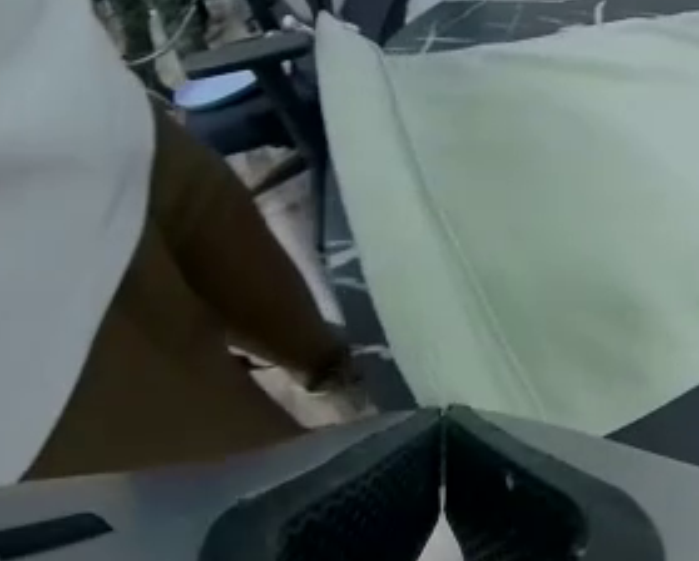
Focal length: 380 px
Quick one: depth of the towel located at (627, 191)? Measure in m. 0.182 metres
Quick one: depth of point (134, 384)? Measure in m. 0.233 metres
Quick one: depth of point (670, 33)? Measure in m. 0.244 metres
